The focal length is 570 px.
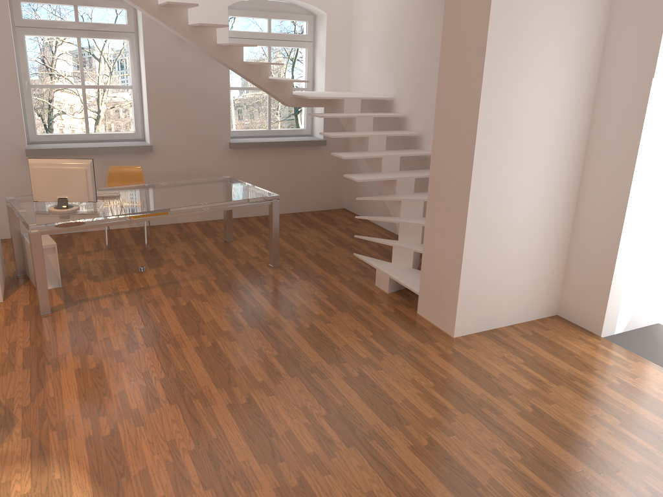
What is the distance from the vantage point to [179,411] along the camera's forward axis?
3439 millimetres

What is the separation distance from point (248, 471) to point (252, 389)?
2.56 ft

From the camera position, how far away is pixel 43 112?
8086mm

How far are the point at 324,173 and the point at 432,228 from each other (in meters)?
3.65

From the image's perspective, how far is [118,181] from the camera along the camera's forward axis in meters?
6.36

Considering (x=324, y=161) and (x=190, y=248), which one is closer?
(x=190, y=248)

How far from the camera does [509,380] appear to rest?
3.91 m

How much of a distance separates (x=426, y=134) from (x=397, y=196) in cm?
104

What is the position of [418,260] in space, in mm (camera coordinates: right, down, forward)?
(847, 116, 5583)

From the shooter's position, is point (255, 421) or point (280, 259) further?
point (280, 259)

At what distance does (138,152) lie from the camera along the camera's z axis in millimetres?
6728

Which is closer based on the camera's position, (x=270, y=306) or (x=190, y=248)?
(x=270, y=306)

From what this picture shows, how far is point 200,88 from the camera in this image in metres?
6.91

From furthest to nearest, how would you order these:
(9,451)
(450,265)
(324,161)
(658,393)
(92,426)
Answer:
(324,161)
(450,265)
(658,393)
(92,426)
(9,451)

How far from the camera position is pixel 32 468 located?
2924 mm

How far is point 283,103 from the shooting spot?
6.82m

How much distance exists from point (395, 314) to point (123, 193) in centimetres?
284

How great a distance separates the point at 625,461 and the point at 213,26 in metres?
5.19

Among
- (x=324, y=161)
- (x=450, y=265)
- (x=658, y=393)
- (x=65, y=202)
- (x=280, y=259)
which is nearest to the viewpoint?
(x=658, y=393)

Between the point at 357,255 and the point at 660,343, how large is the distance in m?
2.80

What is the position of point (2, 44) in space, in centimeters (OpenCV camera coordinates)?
(-338, -209, 590)

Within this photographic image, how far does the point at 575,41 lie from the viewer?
4158 millimetres

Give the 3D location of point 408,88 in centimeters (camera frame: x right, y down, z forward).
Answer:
(89, -183, 657)
